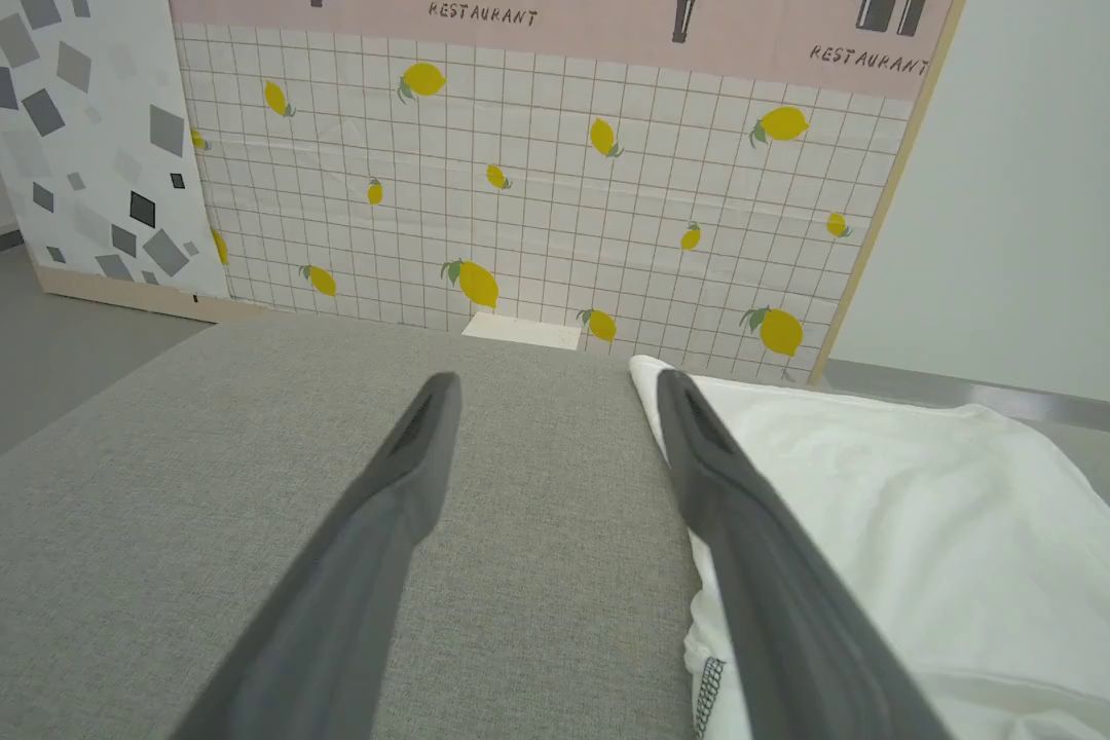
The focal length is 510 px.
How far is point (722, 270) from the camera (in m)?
0.926
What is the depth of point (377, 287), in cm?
107.0
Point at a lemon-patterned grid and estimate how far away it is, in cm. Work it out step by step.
Location: (577, 232)
Edge pixels: (200, 154), (862, 243)
Size in pixels = sqrt((862 - 200)^2 + (243 - 154)^2) = 668 px
Actual size: about 124.7 cm
Depth = focal length * actual size / size in pixels = 510 * 124.7 / 668 = 95.2 cm
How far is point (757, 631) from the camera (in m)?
0.076
